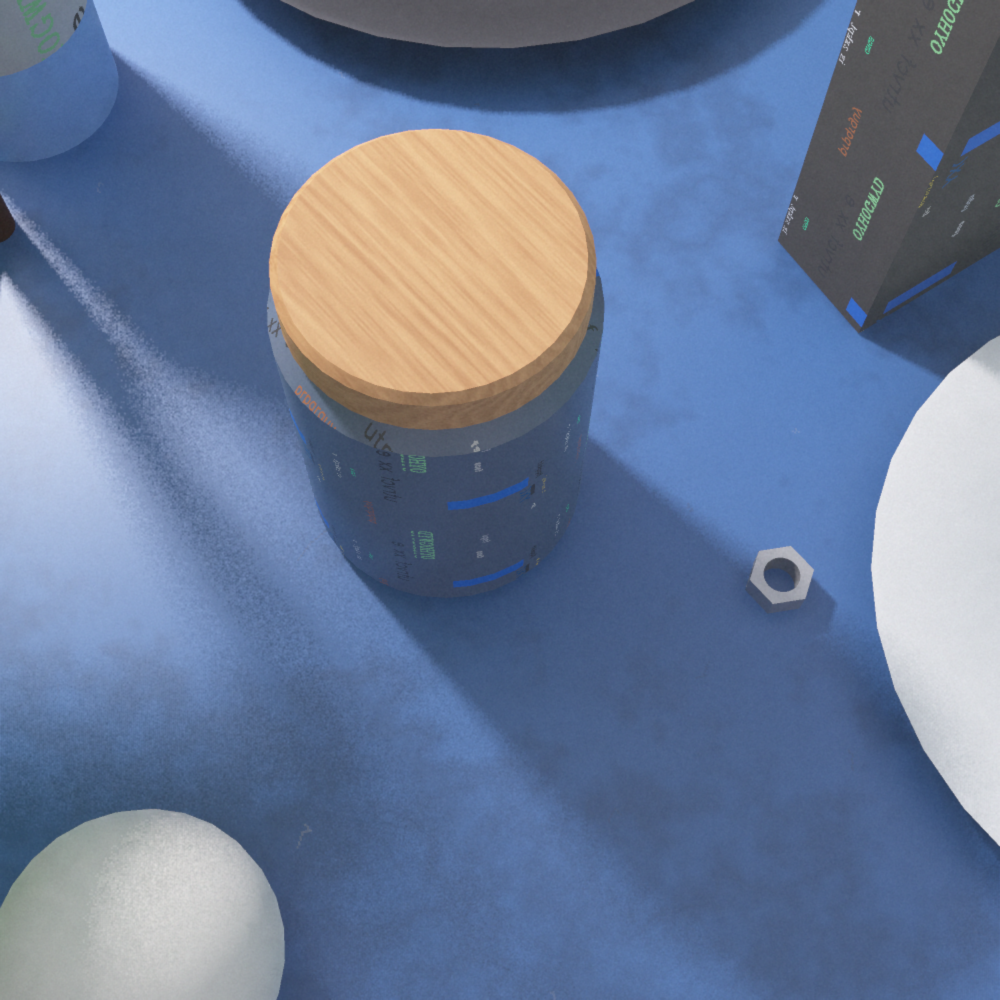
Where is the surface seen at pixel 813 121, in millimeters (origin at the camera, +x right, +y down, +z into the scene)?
(105, -126, 463)

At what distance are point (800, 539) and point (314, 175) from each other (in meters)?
0.18

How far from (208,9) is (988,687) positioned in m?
0.34

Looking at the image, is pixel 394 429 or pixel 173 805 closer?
pixel 394 429

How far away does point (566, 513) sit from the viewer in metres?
0.38

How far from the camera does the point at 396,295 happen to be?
298 mm

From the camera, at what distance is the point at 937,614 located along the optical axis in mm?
381

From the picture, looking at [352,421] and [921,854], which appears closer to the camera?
[352,421]

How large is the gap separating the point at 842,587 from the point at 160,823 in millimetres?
199

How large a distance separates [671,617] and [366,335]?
5.61 inches

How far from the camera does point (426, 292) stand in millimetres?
298

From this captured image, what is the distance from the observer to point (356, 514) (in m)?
0.35

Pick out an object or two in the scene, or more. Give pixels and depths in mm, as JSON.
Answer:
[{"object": "jar", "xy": [438, 355], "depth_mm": 292}, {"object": "ball", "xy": [141, 916], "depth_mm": 296}]

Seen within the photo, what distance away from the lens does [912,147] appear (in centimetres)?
35.8

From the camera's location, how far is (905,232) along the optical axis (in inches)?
14.98

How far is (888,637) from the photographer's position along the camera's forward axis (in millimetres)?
374

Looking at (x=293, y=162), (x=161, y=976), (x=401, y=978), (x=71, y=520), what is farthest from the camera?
(x=293, y=162)

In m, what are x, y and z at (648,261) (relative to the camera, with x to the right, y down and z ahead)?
(0.047, -0.076, 0.441)
